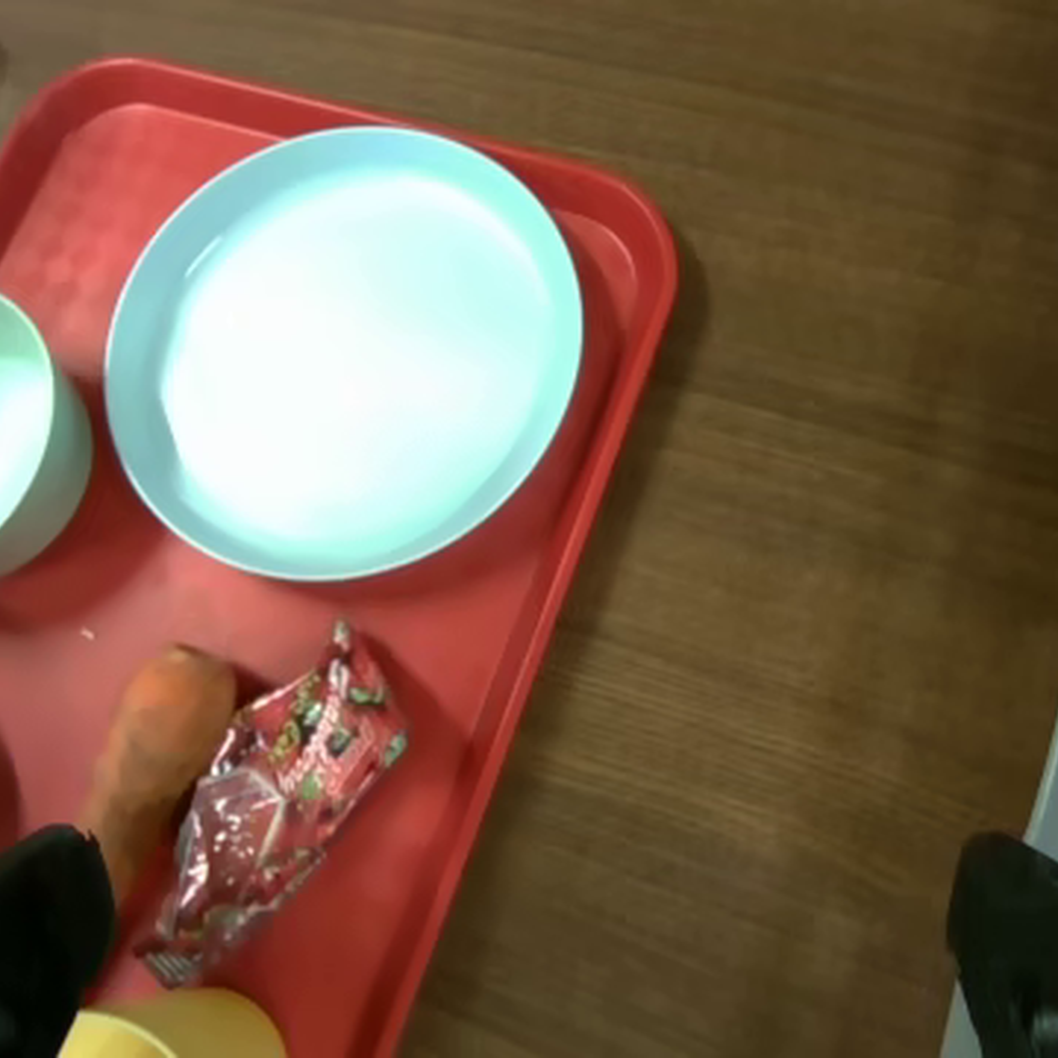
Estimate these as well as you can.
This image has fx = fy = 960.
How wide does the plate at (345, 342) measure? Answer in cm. 18.5 centimetres.
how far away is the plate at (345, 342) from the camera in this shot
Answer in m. 0.377 metres.
